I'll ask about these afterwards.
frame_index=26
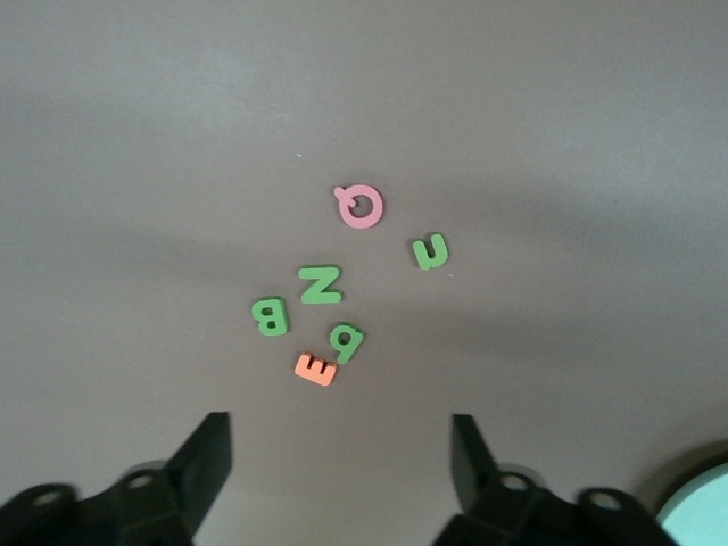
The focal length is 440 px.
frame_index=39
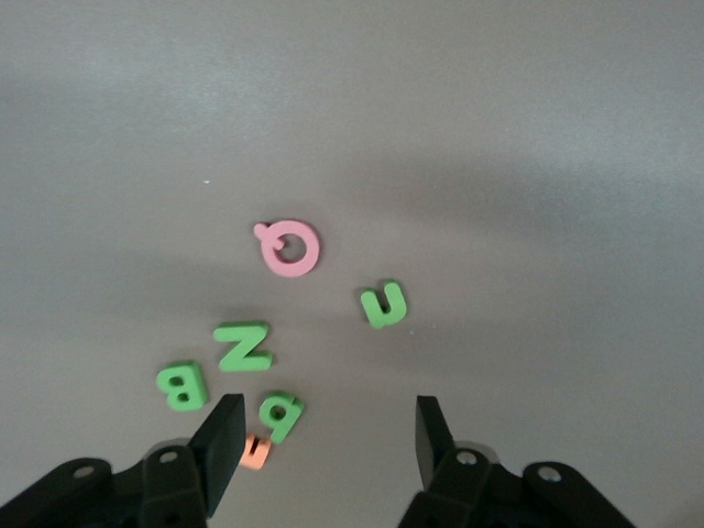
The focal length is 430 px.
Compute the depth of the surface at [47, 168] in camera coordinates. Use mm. 237
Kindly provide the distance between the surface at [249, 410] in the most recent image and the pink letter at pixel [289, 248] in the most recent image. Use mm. 115
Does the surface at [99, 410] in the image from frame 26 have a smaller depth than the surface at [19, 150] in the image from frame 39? no
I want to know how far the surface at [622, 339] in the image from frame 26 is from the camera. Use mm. 356
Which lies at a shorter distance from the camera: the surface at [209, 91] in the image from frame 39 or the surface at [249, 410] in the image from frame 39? surface at [209, 91] in the image from frame 39
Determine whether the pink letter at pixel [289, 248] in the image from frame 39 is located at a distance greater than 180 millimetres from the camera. yes
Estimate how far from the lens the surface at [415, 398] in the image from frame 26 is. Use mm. 382
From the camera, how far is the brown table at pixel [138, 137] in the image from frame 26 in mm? 330
